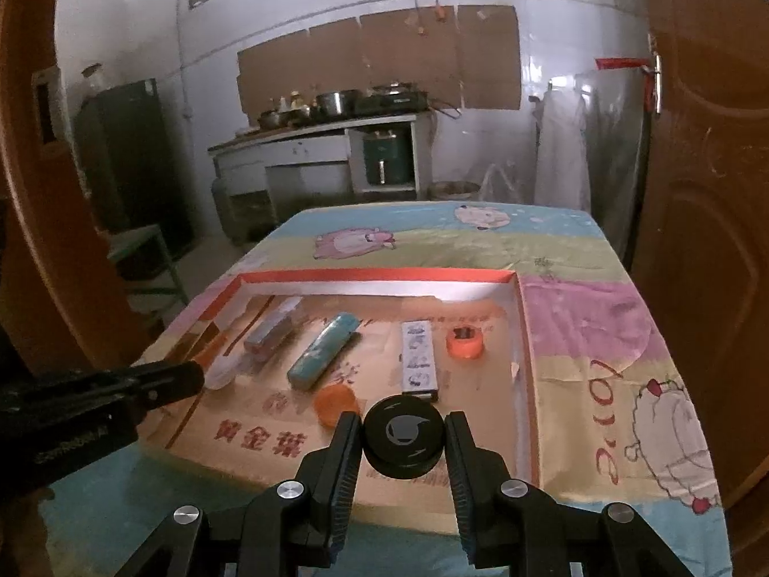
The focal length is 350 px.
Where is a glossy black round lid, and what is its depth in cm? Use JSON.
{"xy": [404, 430], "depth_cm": 11.8}
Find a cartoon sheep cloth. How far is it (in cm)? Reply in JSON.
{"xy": [670, 443], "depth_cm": 18.7}
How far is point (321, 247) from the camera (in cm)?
48.5
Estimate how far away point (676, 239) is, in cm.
64.8
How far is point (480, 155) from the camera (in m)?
1.852
